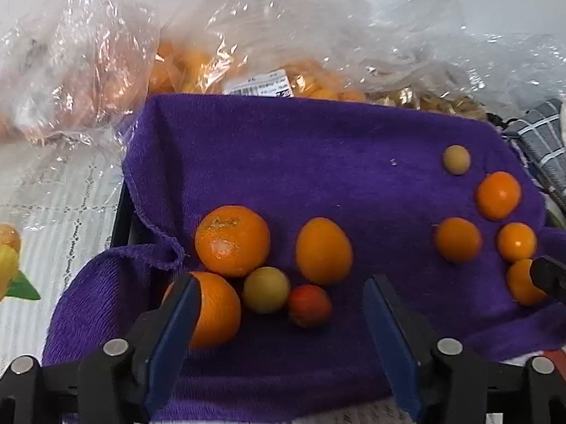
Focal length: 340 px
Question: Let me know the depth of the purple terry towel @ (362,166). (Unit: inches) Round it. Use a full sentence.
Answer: In this image, the depth of the purple terry towel @ (362,166) is roughly 11 inches.

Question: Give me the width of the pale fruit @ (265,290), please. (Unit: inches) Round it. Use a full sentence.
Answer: A grasp on the pale fruit @ (265,290) requires a jaw opening of about 1 inch.

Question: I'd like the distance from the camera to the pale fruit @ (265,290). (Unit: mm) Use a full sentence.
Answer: The camera is separated from the pale fruit @ (265,290) by 169 millimeters.

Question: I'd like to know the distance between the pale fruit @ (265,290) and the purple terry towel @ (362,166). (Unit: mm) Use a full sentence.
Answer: Measured in 3D, the distance from the pale fruit @ (265,290) to the purple terry towel @ (362,166) is 145 millimeters.

